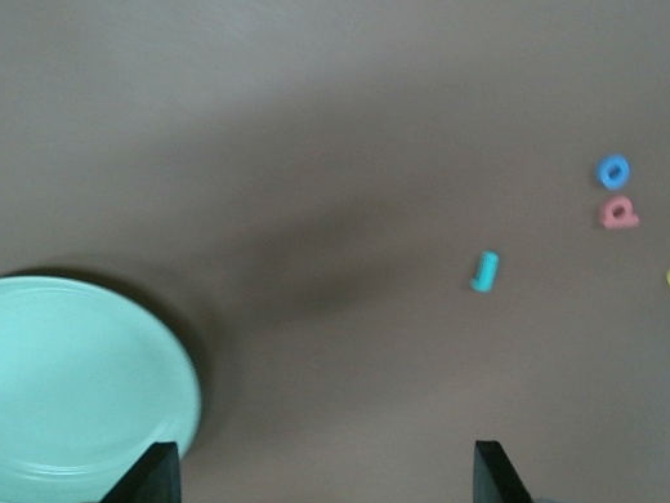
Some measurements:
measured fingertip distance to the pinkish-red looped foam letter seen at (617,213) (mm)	353
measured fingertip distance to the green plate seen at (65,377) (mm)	296
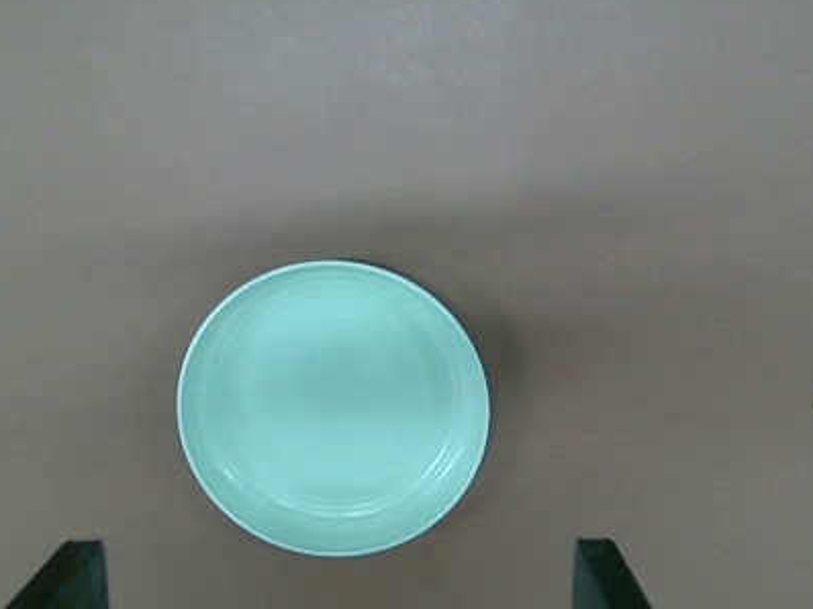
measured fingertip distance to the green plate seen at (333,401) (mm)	360
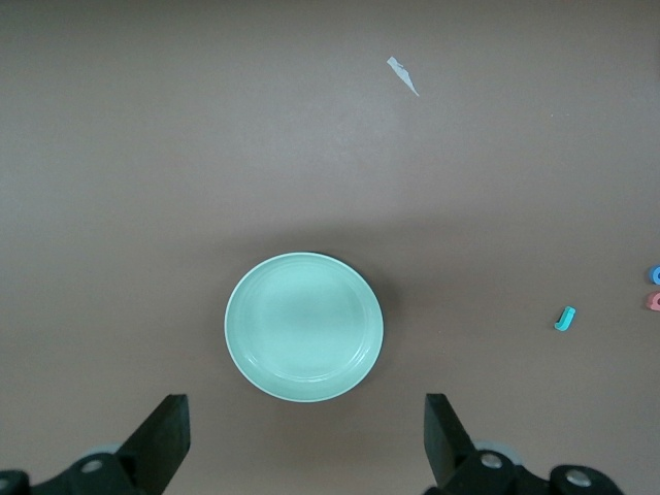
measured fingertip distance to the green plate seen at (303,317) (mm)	354
